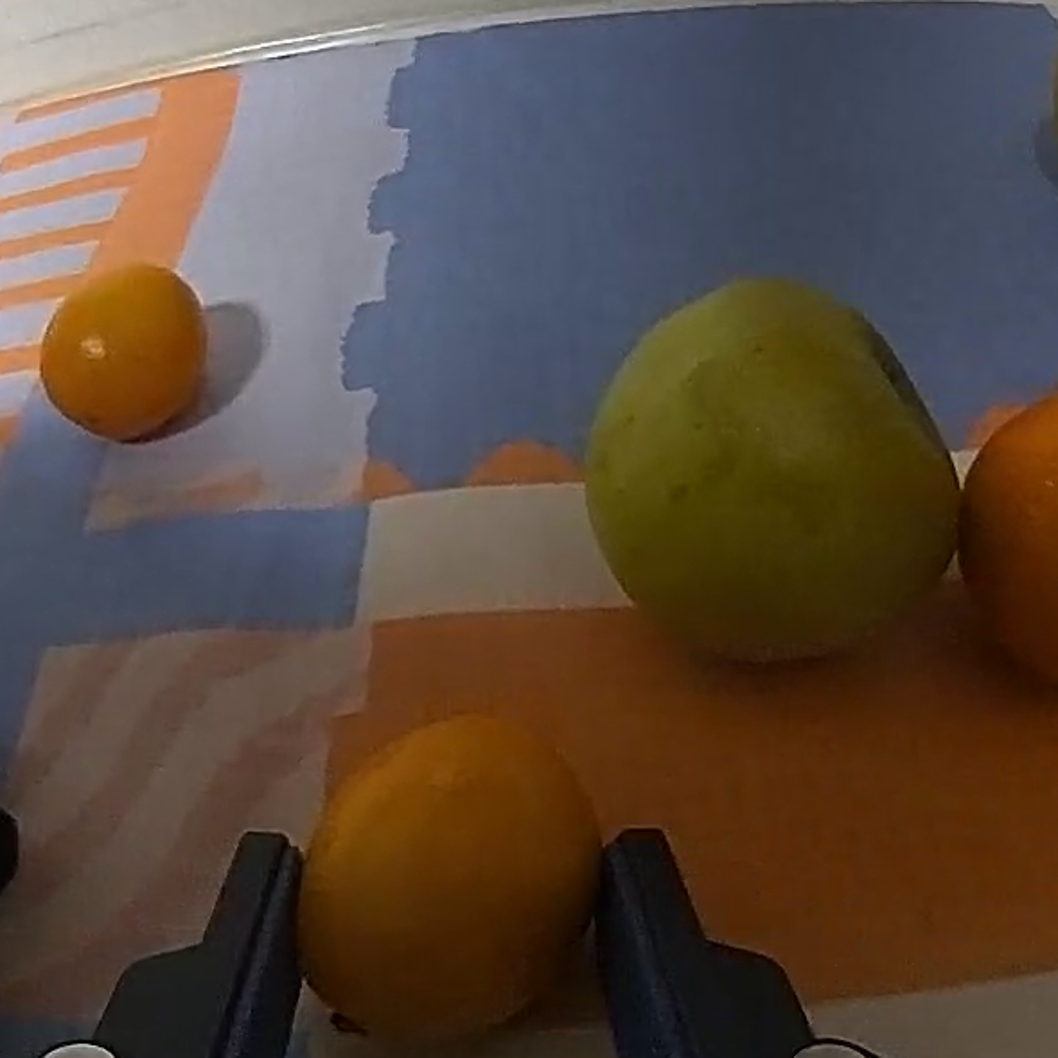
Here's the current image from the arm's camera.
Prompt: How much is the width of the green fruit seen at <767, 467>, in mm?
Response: I'd put it at 43 millimetres.

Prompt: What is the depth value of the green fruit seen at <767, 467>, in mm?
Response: The camera is 117 millimetres from the green fruit seen at <767, 467>.

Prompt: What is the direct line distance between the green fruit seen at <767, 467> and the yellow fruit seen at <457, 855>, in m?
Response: roughly 0.053 metres

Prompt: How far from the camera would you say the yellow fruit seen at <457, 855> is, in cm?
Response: It's roughly 10.6 centimetres from the lens.

